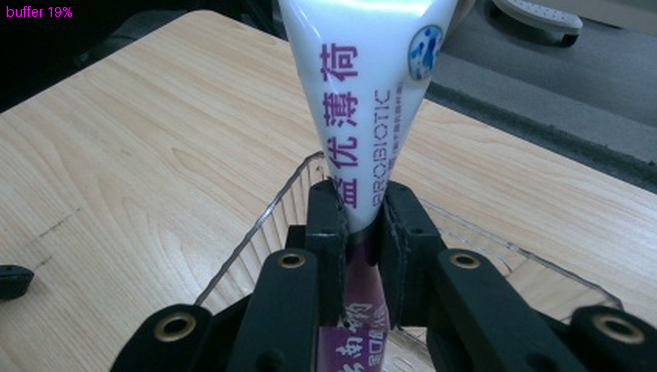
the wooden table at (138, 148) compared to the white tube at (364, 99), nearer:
The white tube
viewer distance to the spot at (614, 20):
36.4 inches
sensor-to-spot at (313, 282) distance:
2.5 inches
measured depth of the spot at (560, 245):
9.4 inches
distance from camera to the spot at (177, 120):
11.9 inches
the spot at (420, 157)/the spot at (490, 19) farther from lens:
The spot at (490, 19)
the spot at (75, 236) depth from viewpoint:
9.2 inches
